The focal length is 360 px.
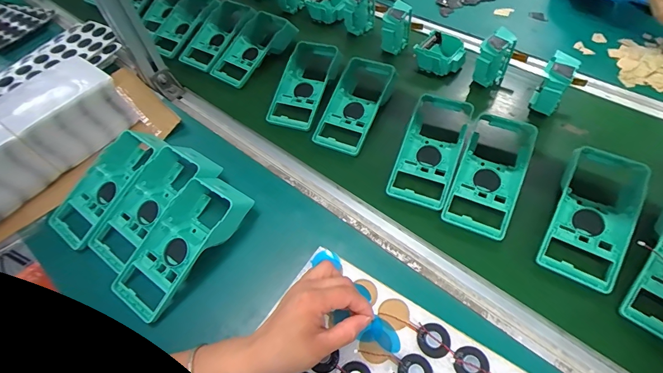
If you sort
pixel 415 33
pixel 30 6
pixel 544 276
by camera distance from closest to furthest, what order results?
pixel 544 276
pixel 415 33
pixel 30 6

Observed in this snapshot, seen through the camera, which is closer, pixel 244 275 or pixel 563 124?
pixel 244 275

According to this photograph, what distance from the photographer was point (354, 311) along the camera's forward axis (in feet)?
1.10

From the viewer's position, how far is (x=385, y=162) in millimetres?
543

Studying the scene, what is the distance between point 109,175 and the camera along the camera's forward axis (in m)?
0.54

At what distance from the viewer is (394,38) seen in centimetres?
67.2

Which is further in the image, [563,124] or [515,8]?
[515,8]

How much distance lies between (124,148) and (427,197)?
46.3 cm

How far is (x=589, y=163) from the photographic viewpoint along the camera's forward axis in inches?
19.31

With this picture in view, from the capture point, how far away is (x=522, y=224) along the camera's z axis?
0.45m

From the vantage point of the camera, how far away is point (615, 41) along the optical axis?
675 mm

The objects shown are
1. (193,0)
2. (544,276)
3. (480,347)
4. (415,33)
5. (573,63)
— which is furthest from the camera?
(193,0)

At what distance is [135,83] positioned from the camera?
68.8 cm

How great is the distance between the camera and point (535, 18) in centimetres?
74.5

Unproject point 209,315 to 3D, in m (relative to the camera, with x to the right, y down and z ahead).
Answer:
(-0.148, 0.157, 0.433)

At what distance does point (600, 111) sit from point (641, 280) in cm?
31.4

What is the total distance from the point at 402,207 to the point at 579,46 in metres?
0.50

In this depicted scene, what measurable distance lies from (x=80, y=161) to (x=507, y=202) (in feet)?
2.14

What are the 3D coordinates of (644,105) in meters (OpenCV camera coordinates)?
(0.511, -0.133, 0.580)

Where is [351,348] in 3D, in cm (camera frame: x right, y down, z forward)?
(2.1, 17.0, 37.5)

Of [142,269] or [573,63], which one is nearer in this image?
[142,269]

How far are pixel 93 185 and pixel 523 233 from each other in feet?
1.99

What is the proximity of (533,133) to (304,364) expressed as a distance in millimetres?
423
